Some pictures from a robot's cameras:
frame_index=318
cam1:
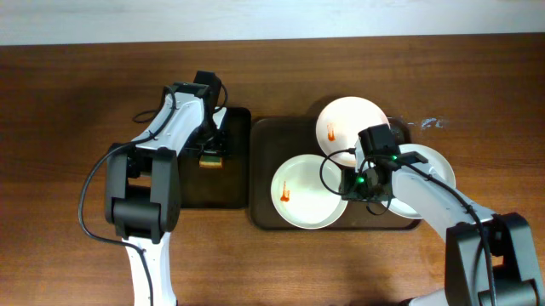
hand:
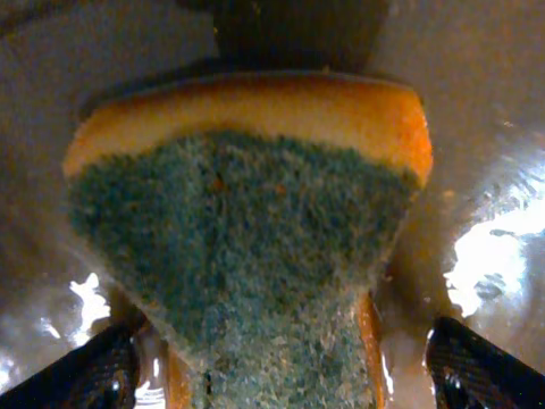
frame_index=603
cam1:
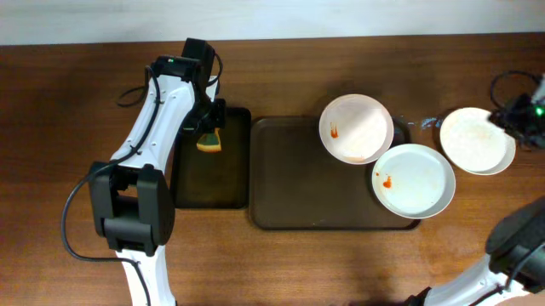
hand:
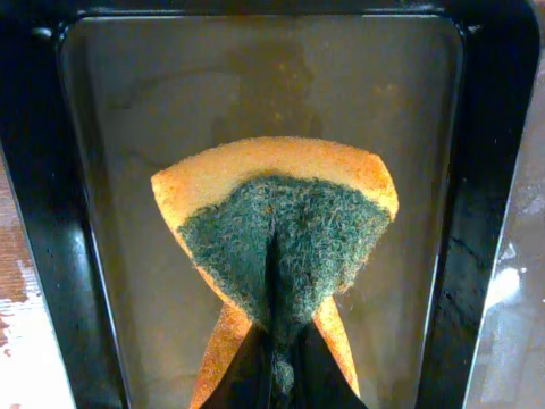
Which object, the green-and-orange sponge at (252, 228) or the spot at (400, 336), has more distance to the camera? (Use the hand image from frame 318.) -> the spot at (400, 336)
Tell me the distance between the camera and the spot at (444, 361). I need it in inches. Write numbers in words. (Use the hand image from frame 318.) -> three inches
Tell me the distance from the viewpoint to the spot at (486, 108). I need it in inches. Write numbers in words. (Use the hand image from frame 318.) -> three inches
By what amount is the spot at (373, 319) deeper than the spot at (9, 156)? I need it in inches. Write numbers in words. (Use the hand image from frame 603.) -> three inches
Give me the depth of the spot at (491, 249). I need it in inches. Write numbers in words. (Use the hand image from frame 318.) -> three inches
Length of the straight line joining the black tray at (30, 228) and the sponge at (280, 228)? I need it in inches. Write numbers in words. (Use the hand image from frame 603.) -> five inches
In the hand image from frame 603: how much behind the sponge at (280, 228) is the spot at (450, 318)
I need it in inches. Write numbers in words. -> four inches
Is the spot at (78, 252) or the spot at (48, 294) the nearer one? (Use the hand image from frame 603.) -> the spot at (48, 294)
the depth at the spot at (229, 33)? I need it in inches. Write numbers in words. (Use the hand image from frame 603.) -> six inches
